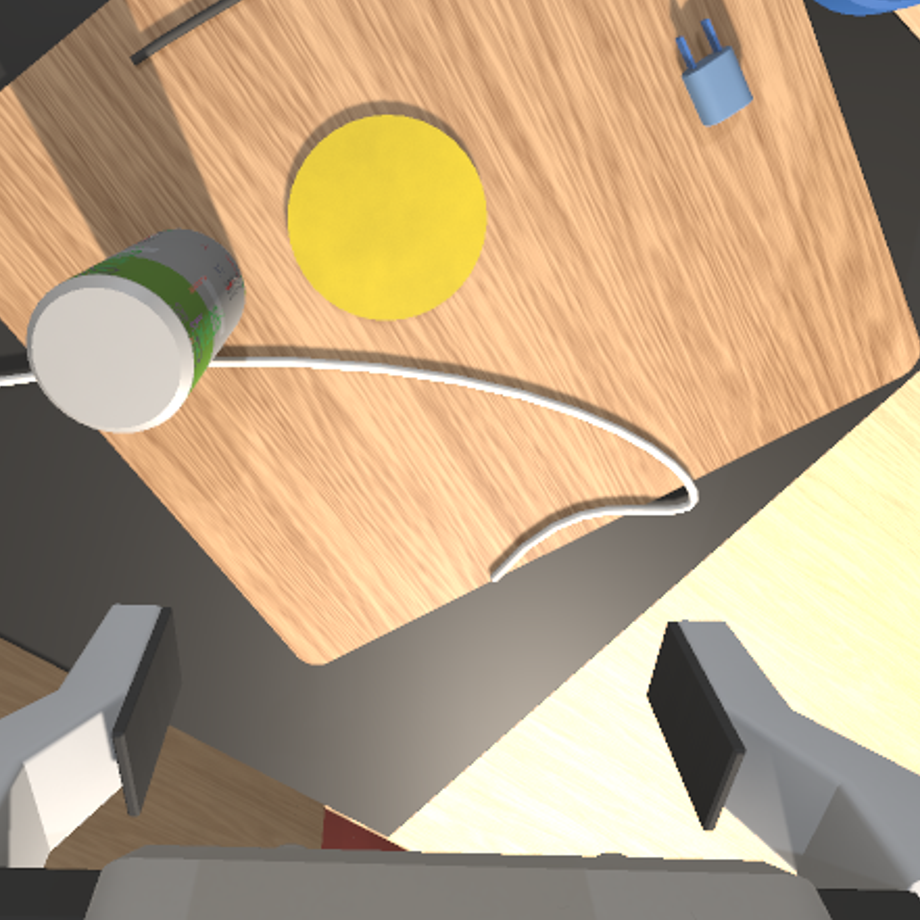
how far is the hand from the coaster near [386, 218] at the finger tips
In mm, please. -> Around 277 mm
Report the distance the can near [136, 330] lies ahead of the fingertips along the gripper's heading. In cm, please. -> Around 15.6 cm
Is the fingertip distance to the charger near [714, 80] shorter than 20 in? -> Yes
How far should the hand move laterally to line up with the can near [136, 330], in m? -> 0.100 m to the left
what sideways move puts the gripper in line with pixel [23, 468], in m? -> 0.229 m to the left
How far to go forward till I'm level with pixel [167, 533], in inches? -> Around 10.7 in
